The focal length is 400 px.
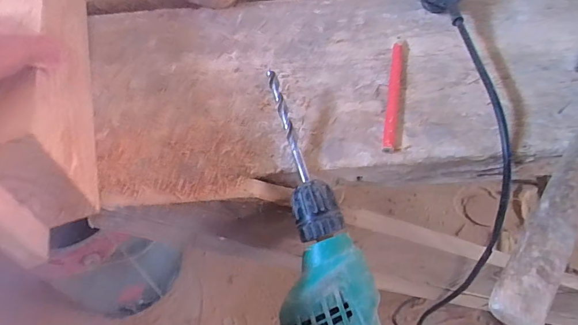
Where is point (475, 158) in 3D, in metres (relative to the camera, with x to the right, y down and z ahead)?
(0.168, -0.003, 0.359)

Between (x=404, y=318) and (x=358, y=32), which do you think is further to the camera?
(x=404, y=318)

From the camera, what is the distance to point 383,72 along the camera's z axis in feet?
1.405

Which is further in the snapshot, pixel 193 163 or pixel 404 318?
pixel 404 318

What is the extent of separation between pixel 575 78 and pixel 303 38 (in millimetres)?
292

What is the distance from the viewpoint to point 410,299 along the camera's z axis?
0.909 metres

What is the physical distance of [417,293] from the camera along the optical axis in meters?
0.539

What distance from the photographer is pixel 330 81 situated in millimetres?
428

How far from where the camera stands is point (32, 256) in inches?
11.83

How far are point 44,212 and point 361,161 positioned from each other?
0.267 metres

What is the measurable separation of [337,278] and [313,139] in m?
0.134

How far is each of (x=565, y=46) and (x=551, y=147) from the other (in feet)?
0.495

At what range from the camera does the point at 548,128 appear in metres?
0.368

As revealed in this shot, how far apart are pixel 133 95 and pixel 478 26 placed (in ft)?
1.325

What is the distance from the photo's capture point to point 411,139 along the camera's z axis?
1.215 ft

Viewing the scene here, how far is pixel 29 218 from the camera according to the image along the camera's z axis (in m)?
0.308

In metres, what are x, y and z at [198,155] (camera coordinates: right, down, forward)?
(-0.085, -0.006, 0.374)

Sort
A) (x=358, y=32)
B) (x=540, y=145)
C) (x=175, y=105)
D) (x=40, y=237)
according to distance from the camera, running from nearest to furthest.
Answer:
(x=40, y=237) < (x=540, y=145) < (x=175, y=105) < (x=358, y=32)

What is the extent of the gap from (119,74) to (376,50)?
0.297 metres

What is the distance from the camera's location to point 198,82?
0.444 metres

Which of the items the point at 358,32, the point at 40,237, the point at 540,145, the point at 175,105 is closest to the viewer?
the point at 40,237

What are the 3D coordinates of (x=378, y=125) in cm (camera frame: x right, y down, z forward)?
(8.6, -3.5, 38.5)

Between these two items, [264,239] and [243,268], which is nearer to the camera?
[264,239]
